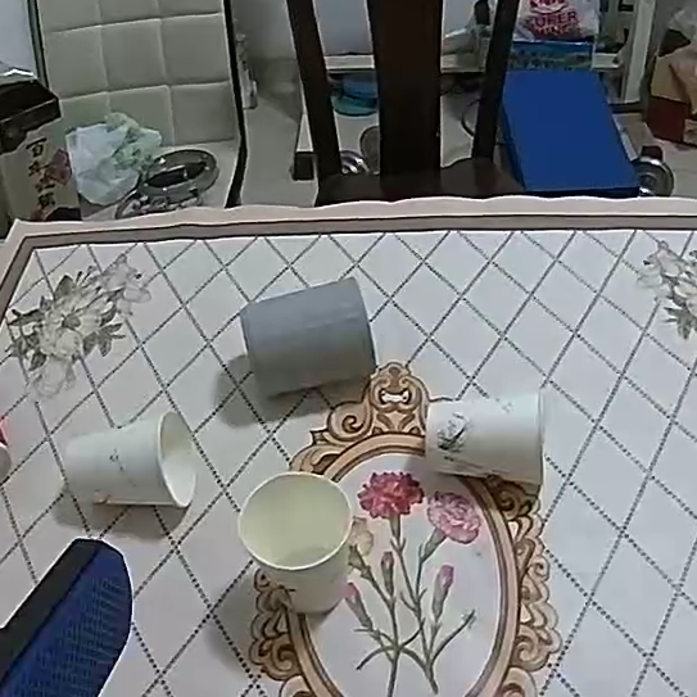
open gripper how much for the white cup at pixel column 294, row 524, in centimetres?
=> About 6.8 cm
